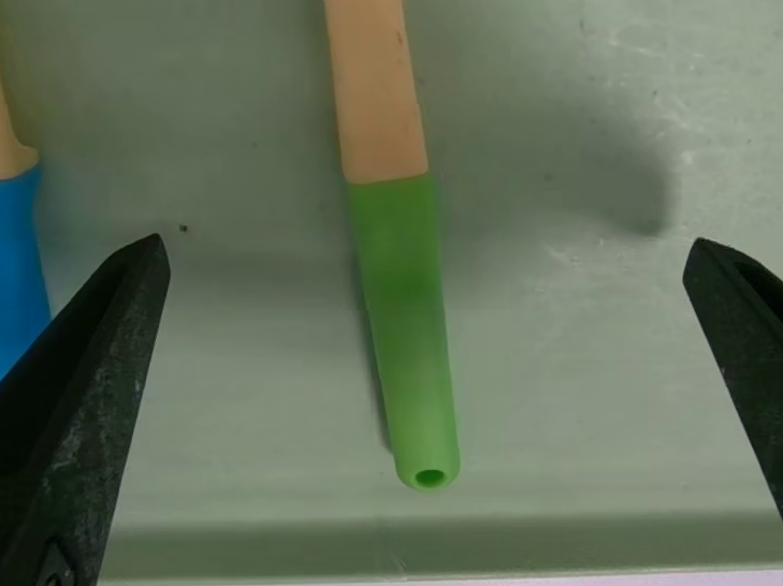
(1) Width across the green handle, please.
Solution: 1.4 centimeters
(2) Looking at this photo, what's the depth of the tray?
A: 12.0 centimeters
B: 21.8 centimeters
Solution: A
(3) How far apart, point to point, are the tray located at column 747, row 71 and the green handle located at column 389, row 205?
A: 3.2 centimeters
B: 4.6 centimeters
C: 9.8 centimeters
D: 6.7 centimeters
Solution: D
